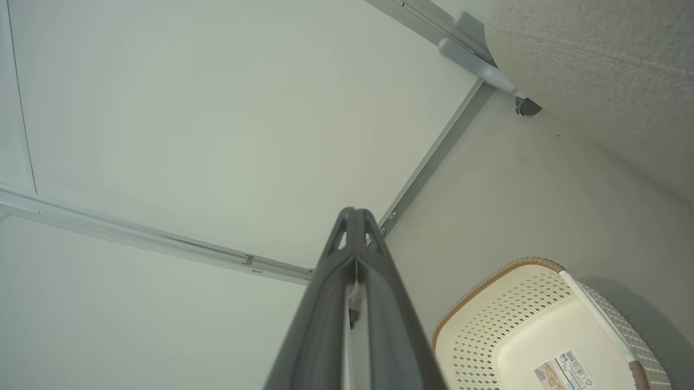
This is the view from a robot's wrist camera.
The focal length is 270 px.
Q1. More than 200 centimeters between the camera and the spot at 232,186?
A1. No

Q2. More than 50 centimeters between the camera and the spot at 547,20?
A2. No

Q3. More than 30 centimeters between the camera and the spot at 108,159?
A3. Yes

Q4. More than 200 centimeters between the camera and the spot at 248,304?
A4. No

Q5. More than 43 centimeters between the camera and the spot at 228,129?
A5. Yes

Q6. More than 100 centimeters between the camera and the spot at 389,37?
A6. No

